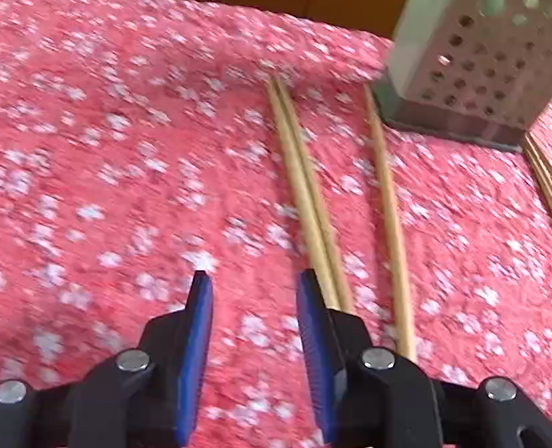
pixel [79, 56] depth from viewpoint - 24.6 centimeters
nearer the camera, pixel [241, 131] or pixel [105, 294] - Pixel [105, 294]
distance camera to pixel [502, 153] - 28.7 centimeters
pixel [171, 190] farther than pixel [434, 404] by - 12.7 centimeters
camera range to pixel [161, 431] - 6.6 centimeters
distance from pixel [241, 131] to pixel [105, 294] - 12.4 centimeters
